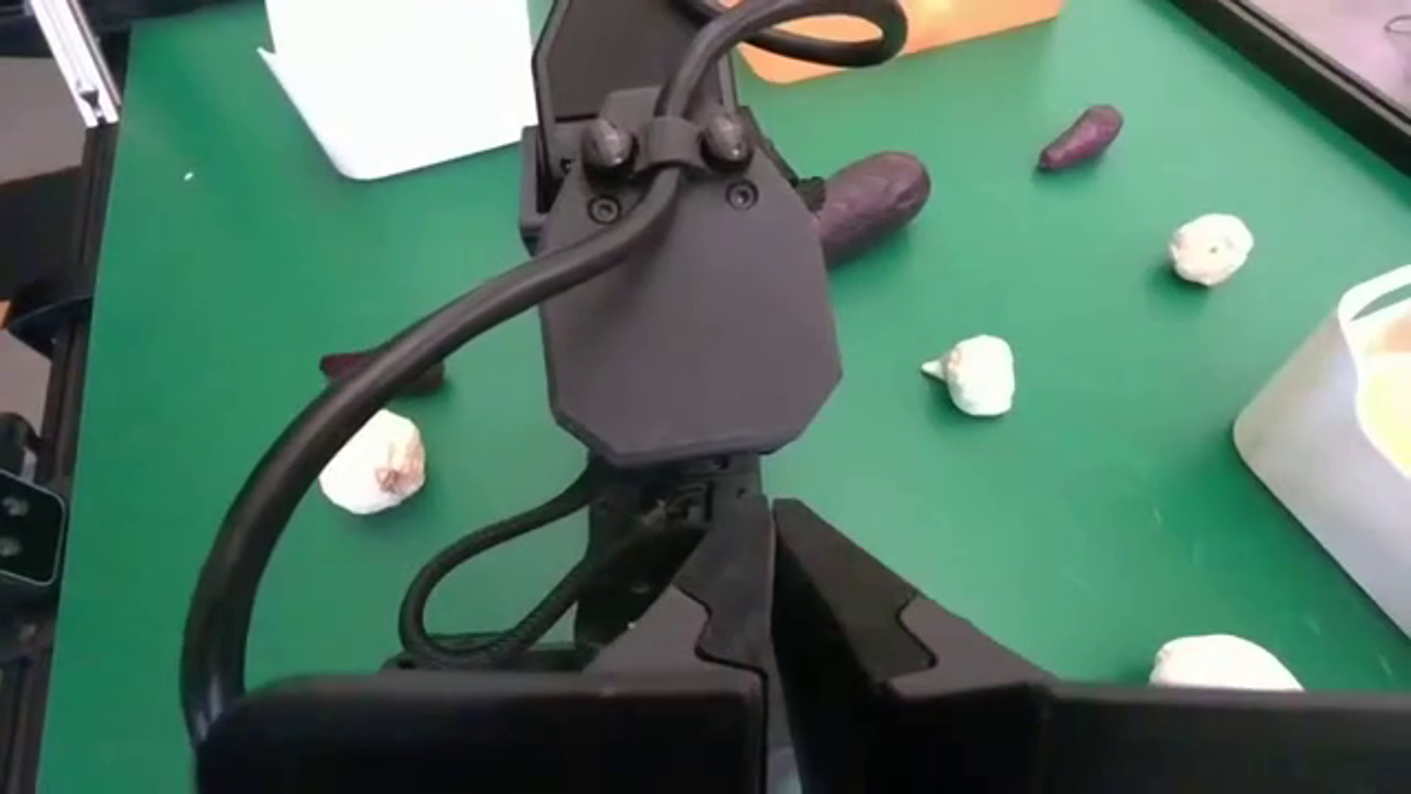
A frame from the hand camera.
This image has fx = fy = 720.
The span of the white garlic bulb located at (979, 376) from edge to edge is 3.3cm.
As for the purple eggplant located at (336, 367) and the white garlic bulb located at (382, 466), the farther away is the purple eggplant.
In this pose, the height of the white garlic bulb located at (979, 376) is 2.8cm.
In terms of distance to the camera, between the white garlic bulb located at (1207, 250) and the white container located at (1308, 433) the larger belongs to the white garlic bulb.
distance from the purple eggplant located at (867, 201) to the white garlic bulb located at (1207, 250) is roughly 17.2cm
